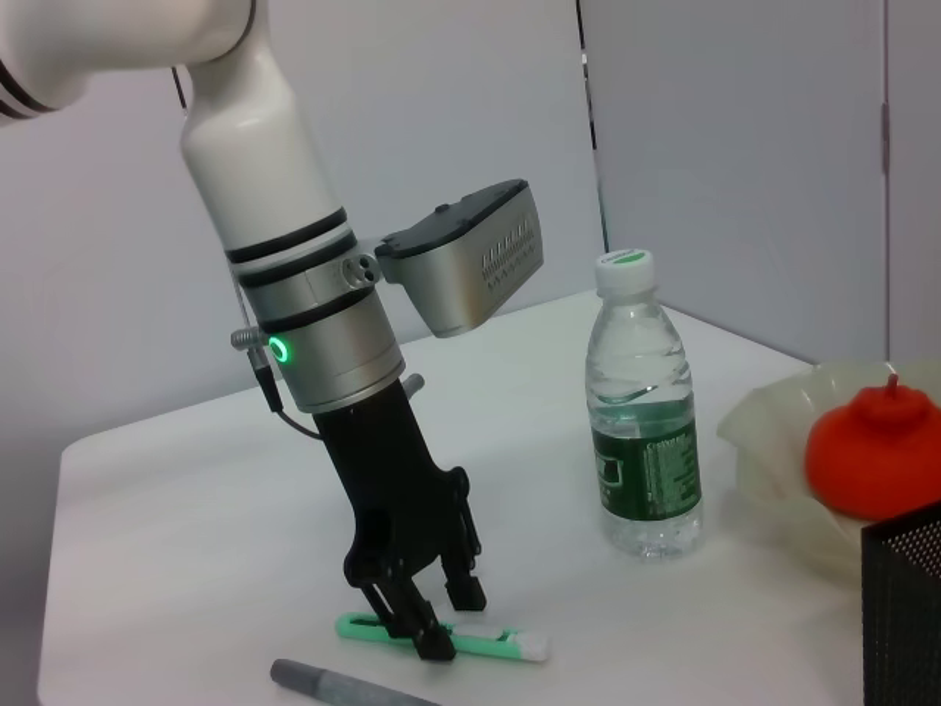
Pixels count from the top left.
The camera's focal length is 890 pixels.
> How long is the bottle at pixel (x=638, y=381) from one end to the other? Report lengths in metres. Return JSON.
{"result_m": 0.179}
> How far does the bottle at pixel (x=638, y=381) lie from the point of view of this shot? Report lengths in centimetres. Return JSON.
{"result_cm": 48.1}
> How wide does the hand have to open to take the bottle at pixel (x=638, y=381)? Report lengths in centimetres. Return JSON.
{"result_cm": 5.7}
